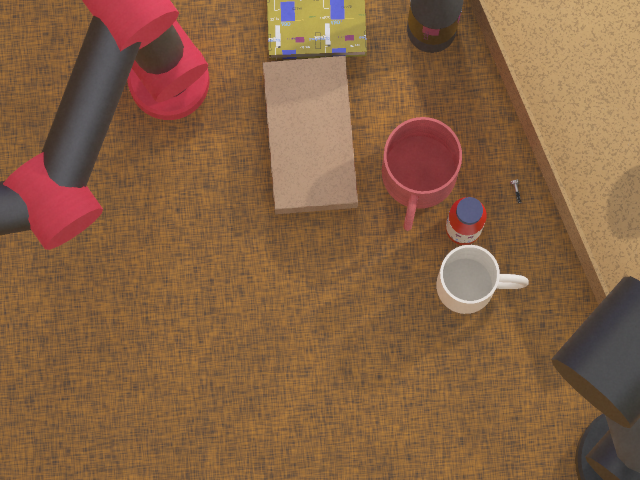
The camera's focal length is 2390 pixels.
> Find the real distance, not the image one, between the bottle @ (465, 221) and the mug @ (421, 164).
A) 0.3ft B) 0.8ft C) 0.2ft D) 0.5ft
D
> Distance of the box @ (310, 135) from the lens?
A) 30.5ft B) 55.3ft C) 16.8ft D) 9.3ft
D
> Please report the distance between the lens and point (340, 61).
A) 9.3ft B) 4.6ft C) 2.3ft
A
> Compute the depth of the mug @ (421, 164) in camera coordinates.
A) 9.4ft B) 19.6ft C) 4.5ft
A
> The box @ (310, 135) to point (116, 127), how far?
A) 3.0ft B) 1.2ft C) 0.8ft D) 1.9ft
C
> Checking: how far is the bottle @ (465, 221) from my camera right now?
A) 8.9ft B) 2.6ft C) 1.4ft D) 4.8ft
A
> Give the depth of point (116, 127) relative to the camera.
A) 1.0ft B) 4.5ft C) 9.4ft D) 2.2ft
C
